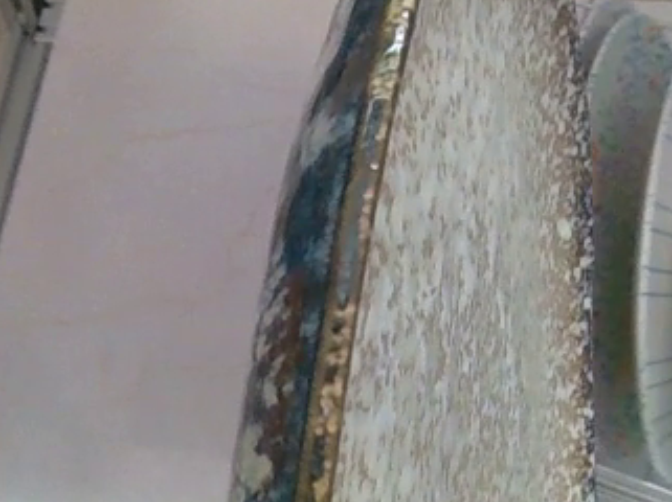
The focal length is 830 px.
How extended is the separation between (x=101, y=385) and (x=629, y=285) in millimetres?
349

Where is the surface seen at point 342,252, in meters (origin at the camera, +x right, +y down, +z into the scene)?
(0.000, 0.000, 0.071)

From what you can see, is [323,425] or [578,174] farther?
[578,174]

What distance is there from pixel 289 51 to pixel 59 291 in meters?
0.286

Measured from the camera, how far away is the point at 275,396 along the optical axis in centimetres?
7.0

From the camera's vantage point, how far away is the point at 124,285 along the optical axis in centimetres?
59.7

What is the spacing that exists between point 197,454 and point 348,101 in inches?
19.39

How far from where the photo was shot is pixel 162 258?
0.610 metres

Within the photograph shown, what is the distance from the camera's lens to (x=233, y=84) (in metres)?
0.693

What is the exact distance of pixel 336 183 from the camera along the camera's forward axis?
0.248 feet

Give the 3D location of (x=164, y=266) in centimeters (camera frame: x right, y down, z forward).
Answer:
(-12.9, 1.2, 60.7)

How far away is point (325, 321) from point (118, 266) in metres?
0.560

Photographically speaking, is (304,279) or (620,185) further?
(620,185)

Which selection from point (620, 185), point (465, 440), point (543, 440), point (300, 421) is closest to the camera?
point (300, 421)

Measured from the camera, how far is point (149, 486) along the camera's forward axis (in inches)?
20.78

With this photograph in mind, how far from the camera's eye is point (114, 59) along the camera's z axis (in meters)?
0.700

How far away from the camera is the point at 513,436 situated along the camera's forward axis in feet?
0.736

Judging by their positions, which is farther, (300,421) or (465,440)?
(465,440)

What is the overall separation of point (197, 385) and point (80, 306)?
0.355 feet

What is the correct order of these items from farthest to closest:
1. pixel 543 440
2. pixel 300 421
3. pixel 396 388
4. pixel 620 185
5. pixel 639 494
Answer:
pixel 639 494 > pixel 620 185 > pixel 543 440 > pixel 396 388 > pixel 300 421

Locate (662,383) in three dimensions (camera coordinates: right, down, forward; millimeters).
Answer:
(161, 67, 425)

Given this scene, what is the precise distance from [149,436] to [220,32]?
36.3 cm

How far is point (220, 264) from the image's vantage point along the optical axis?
61.0 cm
